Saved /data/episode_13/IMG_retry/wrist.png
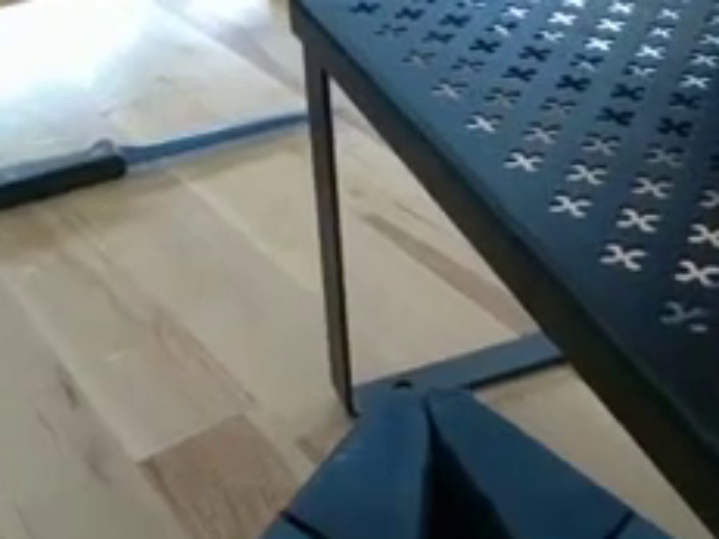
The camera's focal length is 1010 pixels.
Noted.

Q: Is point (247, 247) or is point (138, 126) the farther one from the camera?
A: point (138, 126)
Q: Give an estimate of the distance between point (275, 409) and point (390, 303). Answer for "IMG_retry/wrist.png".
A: roughly 2.6 inches
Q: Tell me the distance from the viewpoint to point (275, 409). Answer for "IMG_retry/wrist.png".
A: roughly 13.0 inches
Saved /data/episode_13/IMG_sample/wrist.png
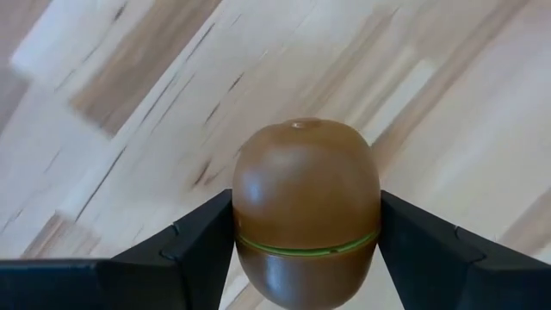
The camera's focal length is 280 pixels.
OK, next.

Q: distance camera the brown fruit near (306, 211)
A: roughly 3.1 inches
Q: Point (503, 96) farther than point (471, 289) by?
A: roughly 3.1 inches
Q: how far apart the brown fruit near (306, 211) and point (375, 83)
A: roughly 2.9 inches
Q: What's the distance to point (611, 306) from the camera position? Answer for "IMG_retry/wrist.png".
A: roughly 5.8 inches
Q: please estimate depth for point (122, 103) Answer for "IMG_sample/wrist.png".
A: roughly 4.3 inches
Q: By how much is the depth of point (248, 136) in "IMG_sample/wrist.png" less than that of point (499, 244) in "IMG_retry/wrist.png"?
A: 1.9 inches
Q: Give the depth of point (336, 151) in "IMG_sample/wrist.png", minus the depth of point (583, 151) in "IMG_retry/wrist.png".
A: -4.1 inches
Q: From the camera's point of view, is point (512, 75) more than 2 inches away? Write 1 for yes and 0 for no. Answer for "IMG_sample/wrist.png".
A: 1
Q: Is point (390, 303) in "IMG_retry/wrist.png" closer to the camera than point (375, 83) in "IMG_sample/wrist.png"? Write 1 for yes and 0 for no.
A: 0
